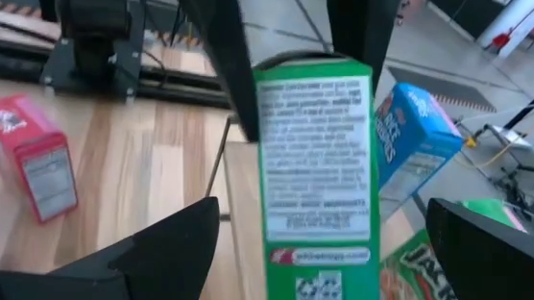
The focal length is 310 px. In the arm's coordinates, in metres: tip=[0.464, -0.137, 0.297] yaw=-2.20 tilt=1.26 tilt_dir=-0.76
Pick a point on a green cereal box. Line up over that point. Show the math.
Green cereal box: at (318, 166)
Going straight down, the gripper lands at: (325, 211)
Offset right in the image ≈ -0.008 m
Offset up in the image ≈ 0.006 m
Image right, in the arm's axes = (cos(yaw), sin(yaw)) = (cos(-2.20), sin(-2.20)) = (-0.589, -0.808)
Image up, in the arm's axes = (-sin(yaw), cos(yaw)) = (0.808, -0.589)
Move = offset right × image right + offset up × image up = -0.008 × (-0.589, -0.808) + 0.006 × (0.808, -0.589) = (0.010, 0.003) m
New position = tip + move = (0.464, -0.137) + (0.010, 0.003) = (0.474, -0.134) m
Length of the move = √(0.010² + 0.003²) = 0.010 m
Lined up already (within 0.02 m)? 0.010 < 0.02, so yes
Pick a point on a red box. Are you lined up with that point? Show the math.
Red box: at (26, 142)
Going straight down, the gripper lands at: (325, 211)
Offset right in the image ≈ -0.205 m
Offset up in the image ≈ 0.146 m
Image right, in the arm's axes = (cos(yaw), sin(yaw)) = (cos(-2.20), sin(-2.20)) = (-0.589, -0.808)
Image up, in the arm's axes = (-sin(yaw), cos(yaw)) = (0.808, -0.589)
Move = offset right × image right + offset up × image up = -0.205 × (-0.589, -0.808) + 0.146 × (0.808, -0.589) = (0.239, 0.080) m
New position = tip + move = (0.464, -0.137) + (0.239, 0.080) = (0.703, -0.057) m
Length of the move = √(0.239² + 0.080²) = 0.252 m
Lined up (within 0.02 m)? 0.252 ≥ 0.02, so no
